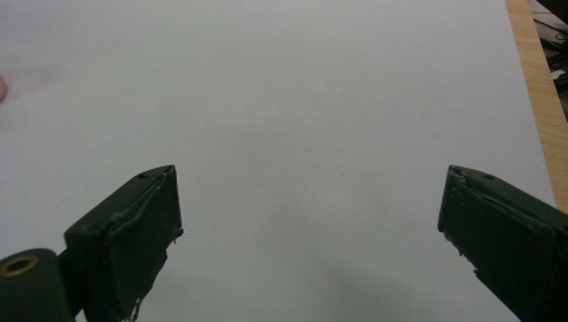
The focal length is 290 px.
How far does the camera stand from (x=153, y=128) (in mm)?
180

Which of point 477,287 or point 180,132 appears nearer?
point 477,287

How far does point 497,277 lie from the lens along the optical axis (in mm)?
72

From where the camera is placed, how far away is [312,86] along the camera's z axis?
208 mm

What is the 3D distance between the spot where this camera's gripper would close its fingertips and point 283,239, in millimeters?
44

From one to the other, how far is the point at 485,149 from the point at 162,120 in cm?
20.2

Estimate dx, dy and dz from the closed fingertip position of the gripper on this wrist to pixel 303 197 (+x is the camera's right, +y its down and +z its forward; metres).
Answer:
(0.002, 0.013, 0.042)

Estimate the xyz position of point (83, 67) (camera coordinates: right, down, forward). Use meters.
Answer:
(-0.148, -0.069, 0.215)

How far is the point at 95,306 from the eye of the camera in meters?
0.060

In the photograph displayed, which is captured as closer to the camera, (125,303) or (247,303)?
(125,303)

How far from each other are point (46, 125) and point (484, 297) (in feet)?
0.843

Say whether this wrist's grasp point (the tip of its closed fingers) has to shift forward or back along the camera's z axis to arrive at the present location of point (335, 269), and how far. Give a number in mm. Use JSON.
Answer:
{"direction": "forward", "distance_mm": 22}

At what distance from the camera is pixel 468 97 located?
207mm

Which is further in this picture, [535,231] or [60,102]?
[60,102]

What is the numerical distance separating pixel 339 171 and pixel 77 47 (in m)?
0.228

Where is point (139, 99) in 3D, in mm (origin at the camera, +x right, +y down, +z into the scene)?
(-96, -41, 195)

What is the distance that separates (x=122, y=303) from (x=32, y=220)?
0.121 m

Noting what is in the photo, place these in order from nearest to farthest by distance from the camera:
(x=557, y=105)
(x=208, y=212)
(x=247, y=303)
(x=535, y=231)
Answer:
(x=535, y=231)
(x=247, y=303)
(x=208, y=212)
(x=557, y=105)

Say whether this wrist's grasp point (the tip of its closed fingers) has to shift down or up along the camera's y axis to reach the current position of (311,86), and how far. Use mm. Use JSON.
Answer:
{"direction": "up", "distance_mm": 59}

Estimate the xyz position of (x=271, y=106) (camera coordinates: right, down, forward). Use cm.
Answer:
(-0.8, -3.6, 19.4)

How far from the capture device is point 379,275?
0.133 m

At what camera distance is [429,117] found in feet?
0.634

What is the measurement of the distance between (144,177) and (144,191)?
11mm

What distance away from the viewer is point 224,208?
150 mm

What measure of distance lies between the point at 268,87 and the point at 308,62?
0.043 meters

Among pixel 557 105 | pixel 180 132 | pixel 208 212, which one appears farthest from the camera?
pixel 557 105

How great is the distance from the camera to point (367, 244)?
0.141 m
